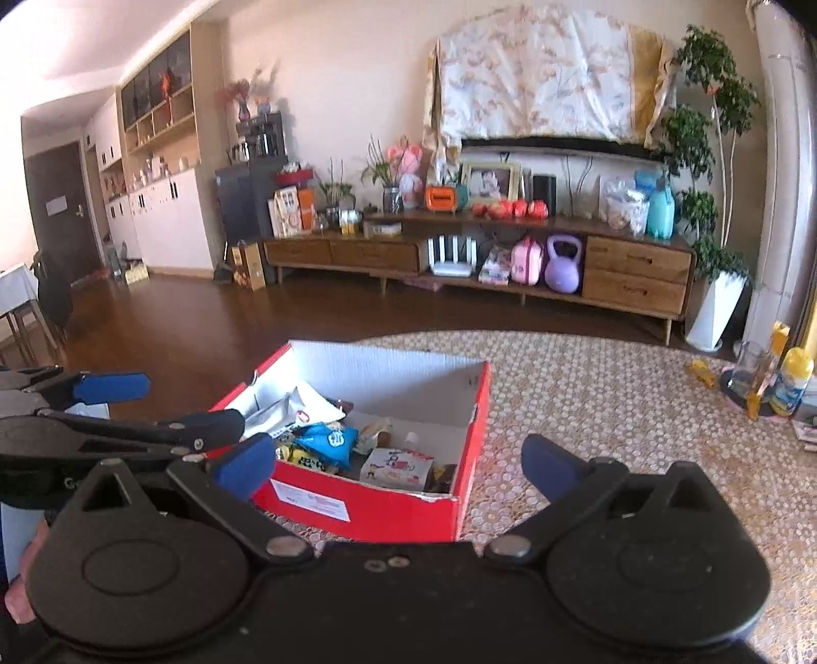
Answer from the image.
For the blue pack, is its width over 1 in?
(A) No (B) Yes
B
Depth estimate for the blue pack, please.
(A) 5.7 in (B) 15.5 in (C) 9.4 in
B
